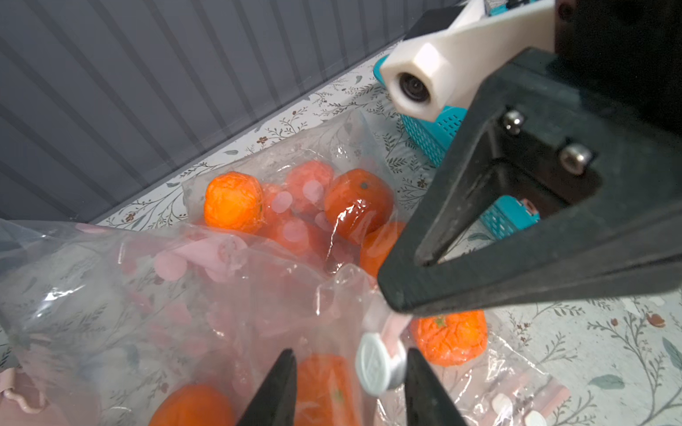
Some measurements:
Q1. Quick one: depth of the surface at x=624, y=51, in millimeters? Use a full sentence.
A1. The surface at x=624, y=51 is at a depth of 67mm.

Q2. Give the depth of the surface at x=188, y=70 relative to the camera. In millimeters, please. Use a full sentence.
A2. In camera coordinates, the surface at x=188, y=70 has a depth of 472mm.

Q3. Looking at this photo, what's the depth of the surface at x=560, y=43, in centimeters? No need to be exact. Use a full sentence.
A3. In this image, the depth of the surface at x=560, y=43 is roughly 9cm.

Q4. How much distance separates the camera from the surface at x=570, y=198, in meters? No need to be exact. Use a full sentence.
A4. Seen from the camera, the surface at x=570, y=198 lies at a depth of 0.08m.

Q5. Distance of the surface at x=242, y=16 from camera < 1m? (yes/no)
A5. yes

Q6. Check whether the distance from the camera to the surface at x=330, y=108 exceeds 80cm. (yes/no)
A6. no

